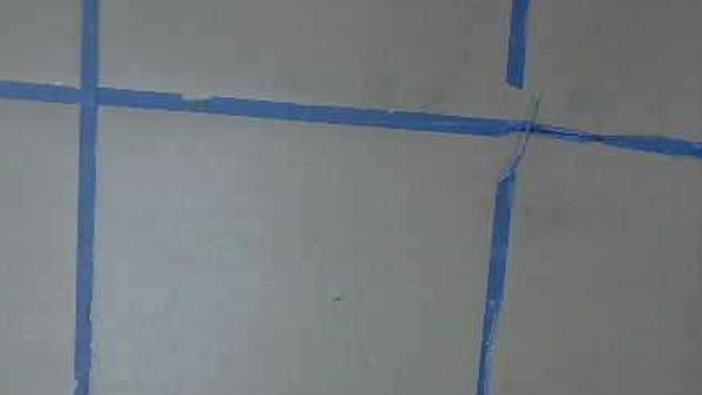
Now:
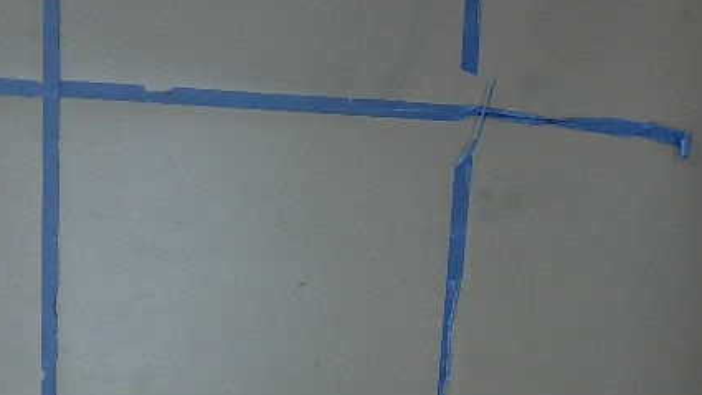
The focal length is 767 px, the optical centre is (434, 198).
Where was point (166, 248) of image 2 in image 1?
[201, 260]
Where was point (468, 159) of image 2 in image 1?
[511, 176]
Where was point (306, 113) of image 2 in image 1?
[346, 125]
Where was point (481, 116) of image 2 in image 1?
[525, 132]
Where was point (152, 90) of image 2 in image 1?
[191, 98]
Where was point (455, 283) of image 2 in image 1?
[494, 302]
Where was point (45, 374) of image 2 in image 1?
[77, 383]
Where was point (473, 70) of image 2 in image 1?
[518, 84]
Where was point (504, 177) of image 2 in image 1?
[548, 195]
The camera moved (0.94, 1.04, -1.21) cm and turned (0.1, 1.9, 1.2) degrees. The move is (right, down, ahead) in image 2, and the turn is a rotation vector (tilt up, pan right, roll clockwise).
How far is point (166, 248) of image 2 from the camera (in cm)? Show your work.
In image 1: (201, 260)
Lens distortion: small
Without the rotation = (201, 260) rotated by (-0.1, -1.9, -1.2) degrees = (174, 267)
Parallax in y = 267 - 248 = 19 px
Pixels from centre = 267 - 198 = 69 px
Depth = (focal length * move down - pixels from centre * move ahead) / parallax = (767 * 1.04 - 69 * (-1.21)) / 19 = (797.68 - (-83.49)) / 19 = 881.17 / 19 = 46.4 cm
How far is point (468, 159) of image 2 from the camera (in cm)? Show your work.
In image 1: (511, 176)
Lens distortion: small
Without the rotation = (511, 176) rotated by (-0.1, -1.9, -1.2) degrees = (485, 176)
Parallax in x = 485 - 468 = 17 px
Pixels from centre = 485 - 434 = 51 px
Depth = (focal length * move right - pixels from centre * move ahead) / parallax = (767 * 0.94 - 51 * (-1.21)) / 17 = (720.98 - (-61.71)) / 17 = 782.69 / 17 = 46.0 cm
